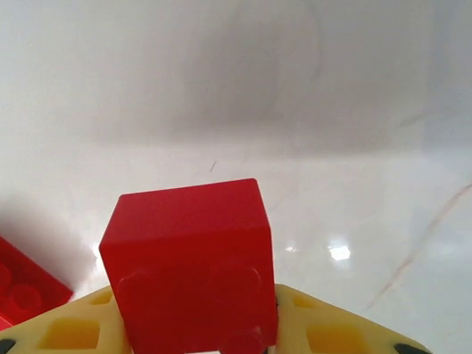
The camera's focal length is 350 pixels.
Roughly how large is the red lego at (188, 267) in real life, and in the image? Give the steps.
True size ≈ 3.6 cm
Edge pixels: (178, 189), (199, 351)
Apparent size = √((199 - 178)² + (351 - 189)²) = 163 px
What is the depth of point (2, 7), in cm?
12.8
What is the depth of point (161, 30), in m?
0.125
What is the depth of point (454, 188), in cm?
13.2
